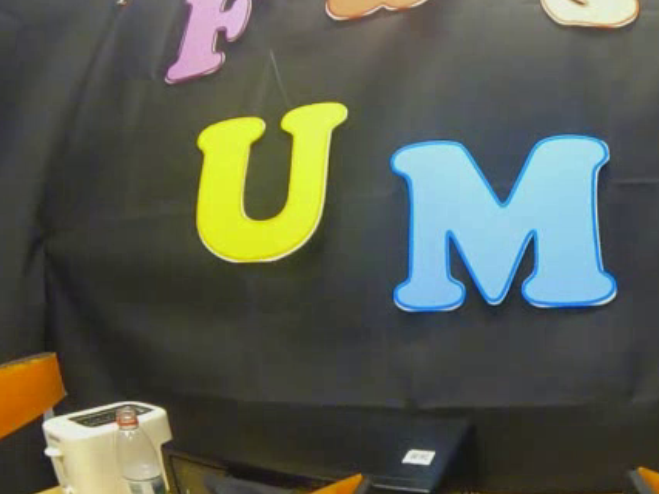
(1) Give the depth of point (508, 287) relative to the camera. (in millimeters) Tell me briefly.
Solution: The depth of point (508, 287) is 709 mm.
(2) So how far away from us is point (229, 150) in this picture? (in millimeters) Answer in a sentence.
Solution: The distance between the camera and point (229, 150) comes out to 954 mm.
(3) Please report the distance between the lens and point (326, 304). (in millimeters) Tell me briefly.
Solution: The depth of point (326, 304) is 839 mm.
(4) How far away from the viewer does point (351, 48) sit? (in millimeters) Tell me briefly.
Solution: Point (351, 48) appears at a camera distance of 901 mm.
